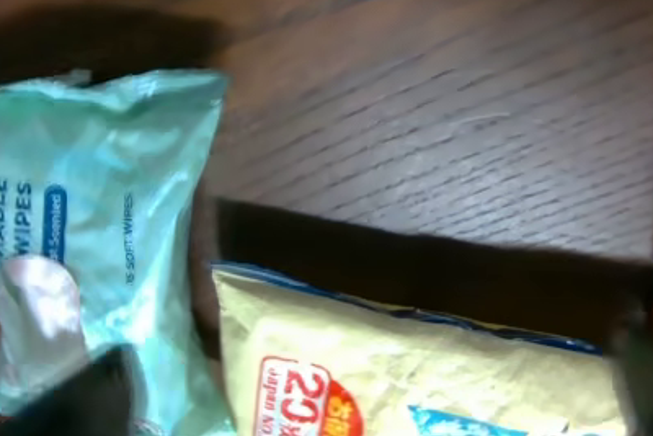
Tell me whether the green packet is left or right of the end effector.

Left

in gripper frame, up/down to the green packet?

Up 1.0 inches

